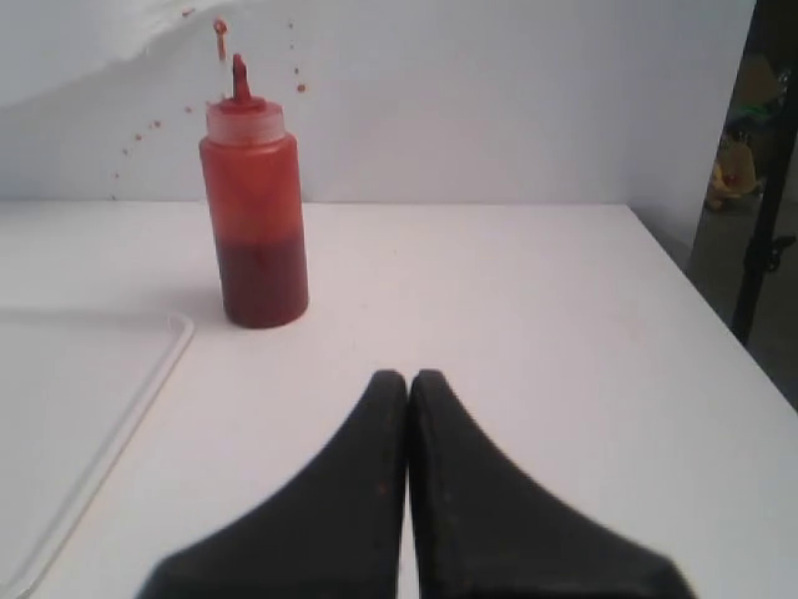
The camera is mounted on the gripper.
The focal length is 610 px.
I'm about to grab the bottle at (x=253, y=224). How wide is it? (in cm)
6.9
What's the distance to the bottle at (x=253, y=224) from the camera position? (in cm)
46.2
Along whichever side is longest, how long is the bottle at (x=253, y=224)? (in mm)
208
